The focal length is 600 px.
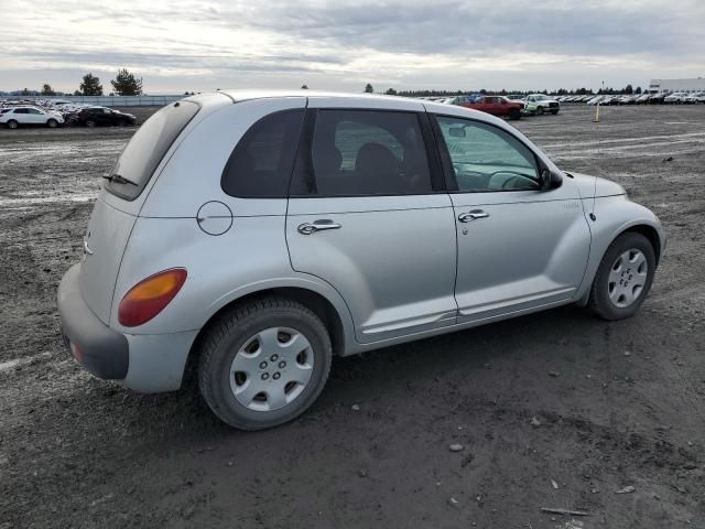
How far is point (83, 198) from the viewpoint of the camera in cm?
1124

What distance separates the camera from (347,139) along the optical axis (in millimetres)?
3723

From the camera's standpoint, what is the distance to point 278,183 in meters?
3.36

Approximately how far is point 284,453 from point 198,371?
2.13 ft

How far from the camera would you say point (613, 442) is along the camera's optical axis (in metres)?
3.35

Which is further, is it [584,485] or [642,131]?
[642,131]

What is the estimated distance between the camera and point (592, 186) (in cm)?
472

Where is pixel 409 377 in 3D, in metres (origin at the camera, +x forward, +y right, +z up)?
(4.16, 0.39, -0.78)

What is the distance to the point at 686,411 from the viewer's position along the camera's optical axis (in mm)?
3668

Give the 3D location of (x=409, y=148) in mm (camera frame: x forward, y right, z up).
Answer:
(3887, 366, 750)

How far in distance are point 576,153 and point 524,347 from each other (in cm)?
1562

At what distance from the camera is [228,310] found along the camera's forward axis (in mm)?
3262

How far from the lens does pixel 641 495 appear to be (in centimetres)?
292

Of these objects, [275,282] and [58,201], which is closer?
[275,282]

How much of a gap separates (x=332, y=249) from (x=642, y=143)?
2182cm

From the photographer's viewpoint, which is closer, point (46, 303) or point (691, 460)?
point (691, 460)

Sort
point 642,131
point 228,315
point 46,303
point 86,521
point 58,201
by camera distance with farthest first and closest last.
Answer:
point 642,131 → point 58,201 → point 46,303 → point 228,315 → point 86,521

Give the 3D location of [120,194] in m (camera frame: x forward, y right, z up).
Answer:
(3.42, -1.32, 0.40)

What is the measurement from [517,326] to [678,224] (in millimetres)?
5234

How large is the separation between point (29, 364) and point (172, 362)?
1.81 meters

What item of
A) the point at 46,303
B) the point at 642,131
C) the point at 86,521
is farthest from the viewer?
the point at 642,131

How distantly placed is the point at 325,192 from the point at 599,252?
7.95 ft

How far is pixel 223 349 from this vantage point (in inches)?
126
